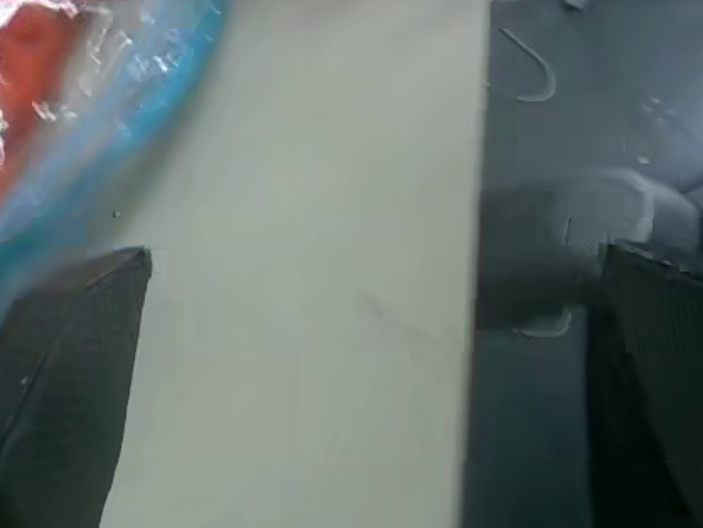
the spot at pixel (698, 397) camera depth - 3.2 in
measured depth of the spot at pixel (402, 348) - 9.2 in
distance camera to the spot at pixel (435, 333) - 9.4 in
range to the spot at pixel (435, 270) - 9.9 in
